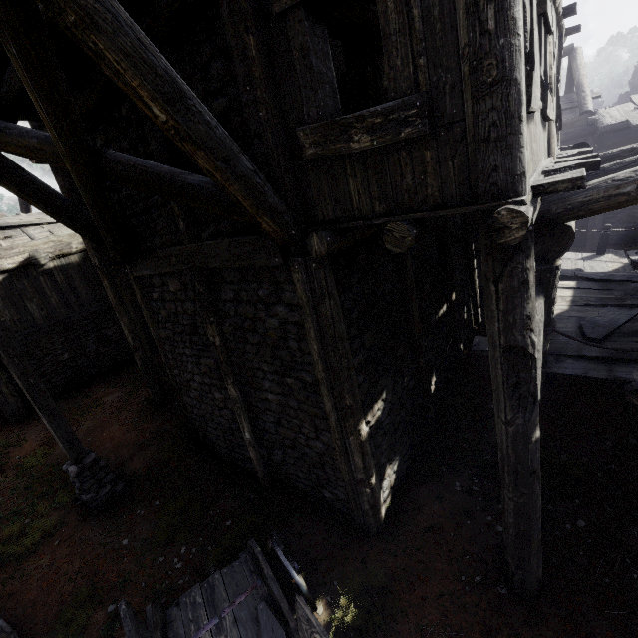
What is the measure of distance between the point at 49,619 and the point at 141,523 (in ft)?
5.76

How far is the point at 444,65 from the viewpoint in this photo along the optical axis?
2.63 m

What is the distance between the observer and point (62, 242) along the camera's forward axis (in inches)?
480

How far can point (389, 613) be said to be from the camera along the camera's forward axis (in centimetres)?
462

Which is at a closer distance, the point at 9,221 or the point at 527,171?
the point at 527,171

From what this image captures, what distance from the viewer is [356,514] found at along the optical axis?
555 cm

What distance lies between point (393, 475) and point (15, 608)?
7088mm

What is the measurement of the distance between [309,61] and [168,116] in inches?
59.2

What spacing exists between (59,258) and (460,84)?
14561mm

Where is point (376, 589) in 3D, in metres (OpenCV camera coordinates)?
(0.86, 4.07, 4.80)

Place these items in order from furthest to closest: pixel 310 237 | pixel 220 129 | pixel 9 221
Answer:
pixel 9 221 > pixel 310 237 > pixel 220 129

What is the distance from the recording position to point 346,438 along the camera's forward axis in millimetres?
4895

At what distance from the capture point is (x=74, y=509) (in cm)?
734

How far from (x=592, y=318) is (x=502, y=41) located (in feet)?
18.7

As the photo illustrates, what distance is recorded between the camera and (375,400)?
17.5ft

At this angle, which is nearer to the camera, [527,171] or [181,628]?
[527,171]

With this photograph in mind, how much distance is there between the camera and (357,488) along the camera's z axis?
5258mm

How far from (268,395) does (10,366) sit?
4.95m

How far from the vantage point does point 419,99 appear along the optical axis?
109 inches

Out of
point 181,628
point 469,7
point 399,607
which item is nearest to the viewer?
point 469,7

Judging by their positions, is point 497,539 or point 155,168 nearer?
point 155,168

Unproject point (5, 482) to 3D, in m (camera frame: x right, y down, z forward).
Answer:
(-8.27, 4.33, 8.41)

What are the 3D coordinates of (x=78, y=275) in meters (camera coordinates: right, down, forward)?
(-9.52, -1.71, 12.61)
